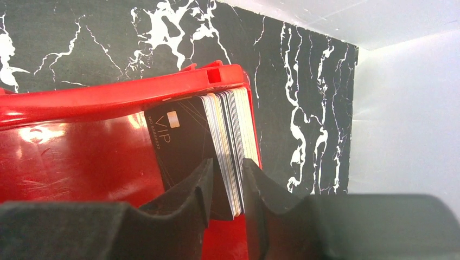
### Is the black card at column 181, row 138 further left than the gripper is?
yes

